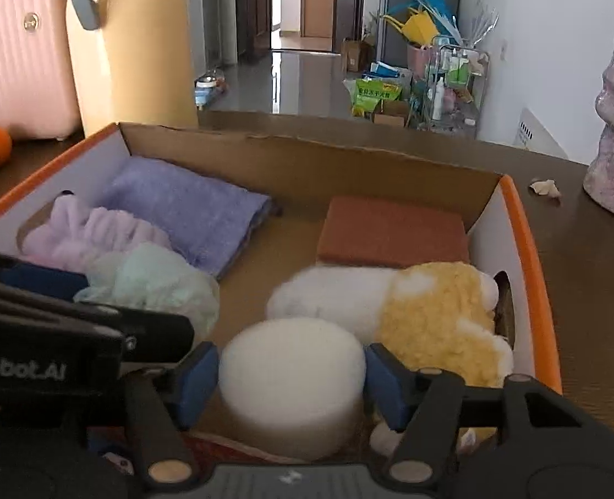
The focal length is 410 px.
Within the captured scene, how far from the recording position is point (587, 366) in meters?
0.220

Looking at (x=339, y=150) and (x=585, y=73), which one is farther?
(x=585, y=73)

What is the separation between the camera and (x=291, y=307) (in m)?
0.200

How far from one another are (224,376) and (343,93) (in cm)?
327.9

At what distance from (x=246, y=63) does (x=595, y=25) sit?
371.7cm

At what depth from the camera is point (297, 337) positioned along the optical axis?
0.146m

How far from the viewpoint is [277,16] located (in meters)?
4.343

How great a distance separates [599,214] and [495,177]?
224 mm

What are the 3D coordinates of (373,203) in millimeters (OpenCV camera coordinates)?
(50, -34, 300)

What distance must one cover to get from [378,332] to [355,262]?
0.075m

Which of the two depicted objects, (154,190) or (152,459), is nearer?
(152,459)

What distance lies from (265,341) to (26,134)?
53.4cm

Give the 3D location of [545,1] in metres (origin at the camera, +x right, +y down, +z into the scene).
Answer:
(0.810, -0.833, 1.015)

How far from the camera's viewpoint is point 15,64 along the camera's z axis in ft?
1.290

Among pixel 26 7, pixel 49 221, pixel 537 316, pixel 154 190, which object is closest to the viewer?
pixel 537 316

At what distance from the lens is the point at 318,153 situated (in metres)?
0.300

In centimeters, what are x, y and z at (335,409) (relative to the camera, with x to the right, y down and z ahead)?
(1.0, 5.2, 12.7)

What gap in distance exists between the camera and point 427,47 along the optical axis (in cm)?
210.1

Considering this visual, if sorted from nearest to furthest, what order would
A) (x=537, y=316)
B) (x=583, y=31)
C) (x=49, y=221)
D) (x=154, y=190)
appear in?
(x=537, y=316), (x=49, y=221), (x=154, y=190), (x=583, y=31)

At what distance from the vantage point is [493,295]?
0.182 m

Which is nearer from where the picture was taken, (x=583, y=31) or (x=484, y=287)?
(x=484, y=287)

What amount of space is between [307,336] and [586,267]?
0.296 metres

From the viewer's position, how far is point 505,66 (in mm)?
1439
